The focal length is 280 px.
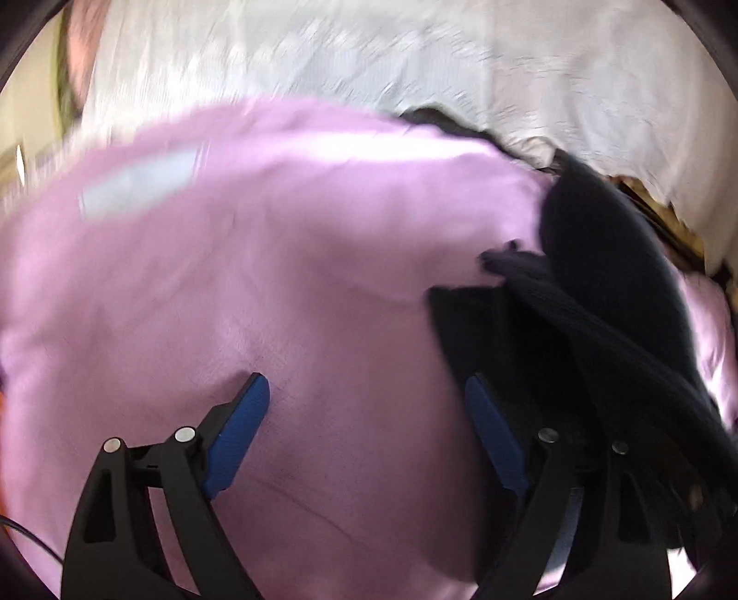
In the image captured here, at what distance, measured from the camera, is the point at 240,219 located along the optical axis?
0.171m

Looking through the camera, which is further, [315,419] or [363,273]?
[363,273]

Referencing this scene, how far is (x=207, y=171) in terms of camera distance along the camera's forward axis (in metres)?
0.217

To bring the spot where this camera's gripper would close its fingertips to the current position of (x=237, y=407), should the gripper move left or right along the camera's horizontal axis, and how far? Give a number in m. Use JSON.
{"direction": "left", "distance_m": 0.044}

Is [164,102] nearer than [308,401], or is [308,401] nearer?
[308,401]

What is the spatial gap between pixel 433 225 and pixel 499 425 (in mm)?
190

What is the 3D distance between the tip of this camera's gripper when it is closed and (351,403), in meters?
0.015

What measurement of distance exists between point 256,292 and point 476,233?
19.7 centimetres

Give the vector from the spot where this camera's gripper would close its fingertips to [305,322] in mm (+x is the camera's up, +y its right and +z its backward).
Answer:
(24, -31, -11)

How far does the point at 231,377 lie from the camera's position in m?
0.113

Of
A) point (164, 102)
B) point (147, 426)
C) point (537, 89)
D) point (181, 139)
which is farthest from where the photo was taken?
point (164, 102)

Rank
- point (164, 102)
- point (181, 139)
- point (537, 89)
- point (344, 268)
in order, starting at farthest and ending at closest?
point (164, 102) > point (537, 89) > point (181, 139) > point (344, 268)

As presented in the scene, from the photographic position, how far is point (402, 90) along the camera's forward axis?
41.3 cm

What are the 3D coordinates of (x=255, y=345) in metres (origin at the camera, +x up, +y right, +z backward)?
(-0.021, -0.053, -0.125)

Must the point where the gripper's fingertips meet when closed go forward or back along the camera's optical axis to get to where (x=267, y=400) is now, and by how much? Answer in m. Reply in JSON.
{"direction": "back", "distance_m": 0.022}

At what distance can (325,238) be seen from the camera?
185mm

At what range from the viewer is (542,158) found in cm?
42.6

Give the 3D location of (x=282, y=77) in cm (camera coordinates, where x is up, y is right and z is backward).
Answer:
(44.3, -16.7, -40.9)

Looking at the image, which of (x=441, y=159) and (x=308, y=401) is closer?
(x=308, y=401)

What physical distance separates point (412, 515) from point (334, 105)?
0.485 metres

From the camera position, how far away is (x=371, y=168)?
0.901 feet

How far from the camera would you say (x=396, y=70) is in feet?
1.261

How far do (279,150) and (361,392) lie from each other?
243 mm

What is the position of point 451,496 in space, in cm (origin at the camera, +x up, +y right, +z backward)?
(-8.6, 3.8, -10.0)

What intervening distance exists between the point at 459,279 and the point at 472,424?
0.342ft

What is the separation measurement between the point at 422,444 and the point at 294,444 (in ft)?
0.185

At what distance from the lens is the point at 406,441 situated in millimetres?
115
